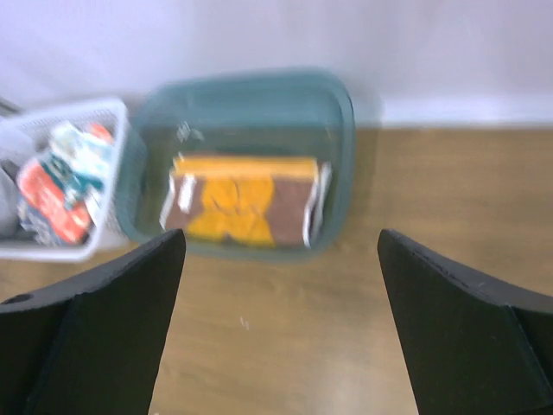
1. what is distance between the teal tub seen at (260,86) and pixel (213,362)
368 mm.
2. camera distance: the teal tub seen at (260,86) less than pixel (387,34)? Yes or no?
No.
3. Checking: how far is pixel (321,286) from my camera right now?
400 mm.
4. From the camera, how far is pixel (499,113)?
394 mm.
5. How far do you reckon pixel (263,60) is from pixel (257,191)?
162 mm.
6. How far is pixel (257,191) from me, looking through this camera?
424 mm.
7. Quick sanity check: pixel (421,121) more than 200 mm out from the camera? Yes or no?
Yes.
